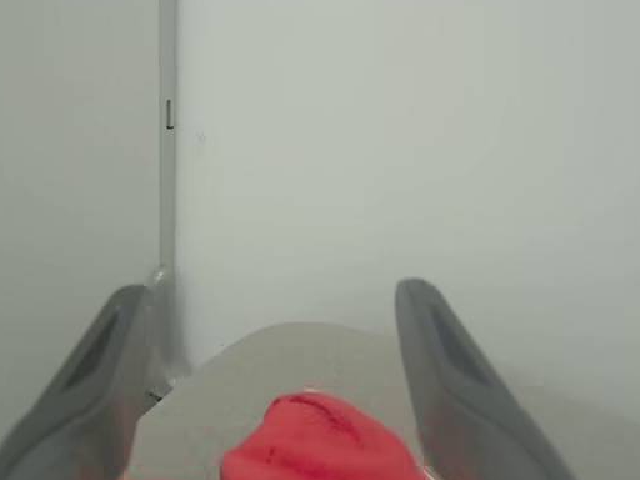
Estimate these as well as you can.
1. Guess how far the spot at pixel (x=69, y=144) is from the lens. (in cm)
62.6 cm
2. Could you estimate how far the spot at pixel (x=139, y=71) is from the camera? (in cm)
69.0 cm
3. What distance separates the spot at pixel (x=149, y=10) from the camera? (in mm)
675 mm
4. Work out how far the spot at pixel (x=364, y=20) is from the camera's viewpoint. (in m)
0.630 m
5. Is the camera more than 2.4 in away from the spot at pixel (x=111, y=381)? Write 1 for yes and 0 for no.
1
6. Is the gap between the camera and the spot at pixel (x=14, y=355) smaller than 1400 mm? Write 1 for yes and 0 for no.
1
